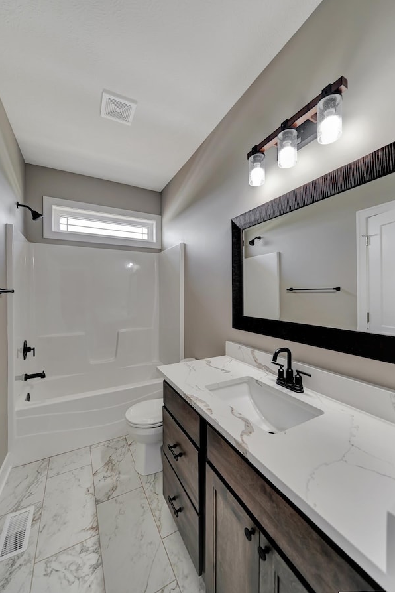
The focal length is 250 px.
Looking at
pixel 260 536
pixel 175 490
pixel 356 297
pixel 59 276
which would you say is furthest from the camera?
pixel 59 276

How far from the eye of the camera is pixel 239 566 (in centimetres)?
81

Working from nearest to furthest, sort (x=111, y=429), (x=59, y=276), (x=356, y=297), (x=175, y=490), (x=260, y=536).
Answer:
(x=260, y=536) → (x=356, y=297) → (x=175, y=490) → (x=111, y=429) → (x=59, y=276)

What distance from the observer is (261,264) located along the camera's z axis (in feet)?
4.83

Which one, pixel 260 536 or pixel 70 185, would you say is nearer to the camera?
pixel 260 536

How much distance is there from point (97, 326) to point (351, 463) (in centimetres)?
264

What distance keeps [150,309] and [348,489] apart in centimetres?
267

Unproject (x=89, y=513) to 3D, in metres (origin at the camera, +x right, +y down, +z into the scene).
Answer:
(-0.64, 1.27, 1.49)

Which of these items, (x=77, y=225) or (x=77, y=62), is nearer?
(x=77, y=62)

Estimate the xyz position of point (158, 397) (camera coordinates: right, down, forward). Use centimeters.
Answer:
(-39, 101, 250)

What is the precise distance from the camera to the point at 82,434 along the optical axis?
2.12 m

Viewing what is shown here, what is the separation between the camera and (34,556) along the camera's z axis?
1.25 meters

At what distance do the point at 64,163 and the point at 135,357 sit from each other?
220 centimetres

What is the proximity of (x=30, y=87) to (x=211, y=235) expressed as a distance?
150 cm

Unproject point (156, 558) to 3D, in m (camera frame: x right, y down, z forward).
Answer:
(-0.20, 1.28, 1.24)

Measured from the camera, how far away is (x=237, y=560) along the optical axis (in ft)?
2.68

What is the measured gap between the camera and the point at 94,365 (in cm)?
274

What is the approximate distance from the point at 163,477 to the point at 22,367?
1.52 meters

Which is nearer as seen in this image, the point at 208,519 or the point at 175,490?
the point at 208,519

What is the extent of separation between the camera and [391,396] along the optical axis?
86 centimetres

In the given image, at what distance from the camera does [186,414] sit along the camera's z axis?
1126mm

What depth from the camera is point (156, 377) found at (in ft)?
9.66

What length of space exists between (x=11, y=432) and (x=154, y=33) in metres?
2.72
